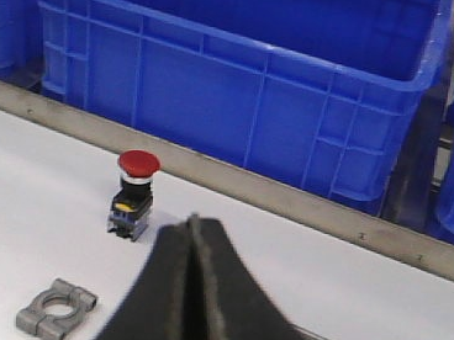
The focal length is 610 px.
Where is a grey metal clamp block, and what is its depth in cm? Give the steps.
Position in the image: (33, 319)
Opposite edges: (33, 334), (78, 287)
Apparent span = sqrt((78 - 33)^2 + (334 - 287)^2) = 65 px
Real span: about 5.0 cm
Depth = focal length * real span / apparent span = 610 * 5.0 / 65 = 46.9 cm
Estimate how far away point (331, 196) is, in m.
0.623
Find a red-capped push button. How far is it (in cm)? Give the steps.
Position in the image: (141, 164)
Opposite edges: (119, 164), (159, 164)
Apparent span = 159 - 119 = 40 px
Real span: about 3.7 cm
Depth = focal length * real span / apparent span = 610 * 3.7 / 40 = 56.4 cm
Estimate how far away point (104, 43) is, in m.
0.658
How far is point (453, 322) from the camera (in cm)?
53.2
